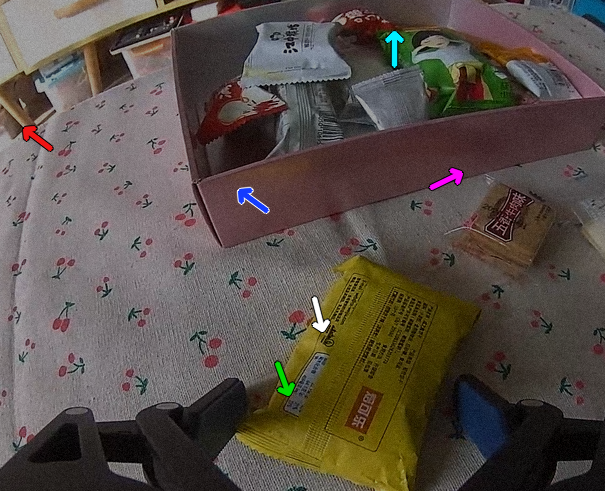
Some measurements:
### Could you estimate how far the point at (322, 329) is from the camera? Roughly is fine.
Approximately 15 cm

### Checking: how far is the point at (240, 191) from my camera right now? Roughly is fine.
Approximately 17 cm

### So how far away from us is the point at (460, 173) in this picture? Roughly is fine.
Approximately 21 cm

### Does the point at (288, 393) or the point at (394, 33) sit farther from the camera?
The point at (394, 33)

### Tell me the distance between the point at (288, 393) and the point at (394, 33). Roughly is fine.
Approximately 24 cm

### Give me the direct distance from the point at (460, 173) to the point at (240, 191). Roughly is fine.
Approximately 12 cm

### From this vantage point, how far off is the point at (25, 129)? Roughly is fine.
Approximately 97 cm

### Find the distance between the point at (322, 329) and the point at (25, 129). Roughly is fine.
Approximately 121 cm

